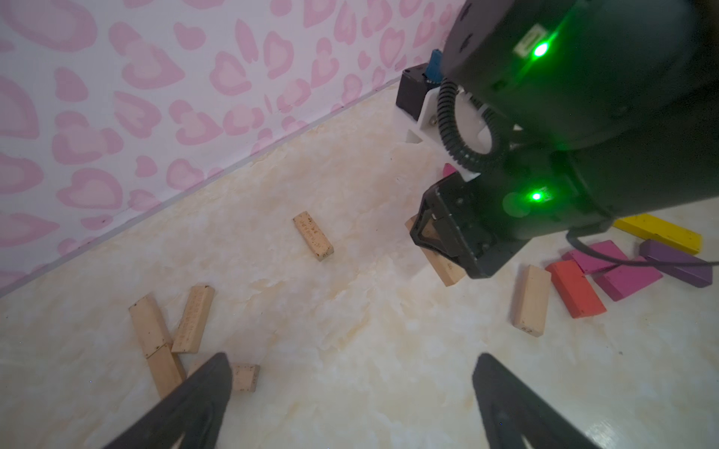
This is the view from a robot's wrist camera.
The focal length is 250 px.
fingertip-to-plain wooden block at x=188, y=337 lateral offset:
7.7 in to the left.
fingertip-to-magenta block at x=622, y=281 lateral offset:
12.4 in to the right.
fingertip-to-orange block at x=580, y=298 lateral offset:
10.3 in to the right.
